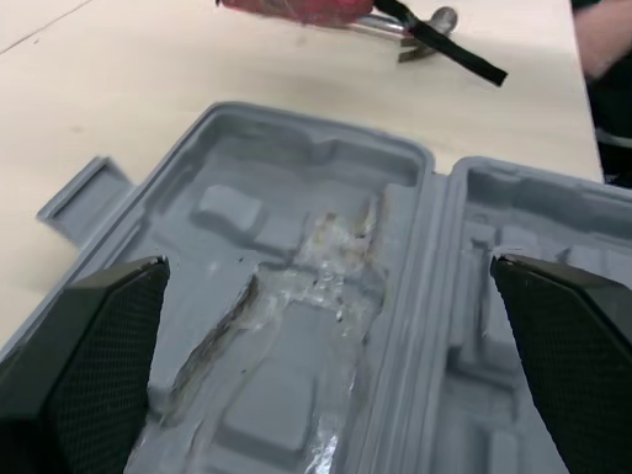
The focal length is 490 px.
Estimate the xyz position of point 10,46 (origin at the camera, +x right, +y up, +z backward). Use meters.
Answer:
(-0.238, 0.149, -0.362)

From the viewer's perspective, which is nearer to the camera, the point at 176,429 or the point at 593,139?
the point at 176,429

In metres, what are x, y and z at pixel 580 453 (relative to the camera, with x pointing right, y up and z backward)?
(0.040, -0.033, -0.075)

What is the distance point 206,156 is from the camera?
24.8cm

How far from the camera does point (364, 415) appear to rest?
159 millimetres

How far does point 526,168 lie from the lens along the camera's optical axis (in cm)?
23.1

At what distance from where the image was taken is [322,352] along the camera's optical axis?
0.178 m

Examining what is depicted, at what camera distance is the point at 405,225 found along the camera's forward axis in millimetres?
209

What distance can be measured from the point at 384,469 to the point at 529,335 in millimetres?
75

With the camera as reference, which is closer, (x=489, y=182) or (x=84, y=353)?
(x=84, y=353)

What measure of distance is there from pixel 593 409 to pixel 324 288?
0.133 metres

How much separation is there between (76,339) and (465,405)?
0.136m

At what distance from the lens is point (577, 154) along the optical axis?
293 millimetres

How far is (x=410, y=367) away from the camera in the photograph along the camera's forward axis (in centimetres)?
16.4

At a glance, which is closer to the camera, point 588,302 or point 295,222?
point 588,302

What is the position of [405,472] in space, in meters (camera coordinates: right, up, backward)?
(0.026, -0.069, -0.142)

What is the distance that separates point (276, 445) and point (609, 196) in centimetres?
18.0

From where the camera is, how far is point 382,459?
14.6cm

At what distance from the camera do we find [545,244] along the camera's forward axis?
0.222 metres

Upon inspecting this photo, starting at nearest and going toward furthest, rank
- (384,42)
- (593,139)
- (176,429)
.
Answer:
(176,429) < (593,139) < (384,42)

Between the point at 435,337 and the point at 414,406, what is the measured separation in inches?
1.03

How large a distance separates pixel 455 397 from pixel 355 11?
0.456 ft

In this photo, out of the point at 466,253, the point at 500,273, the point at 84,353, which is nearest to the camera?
the point at 84,353
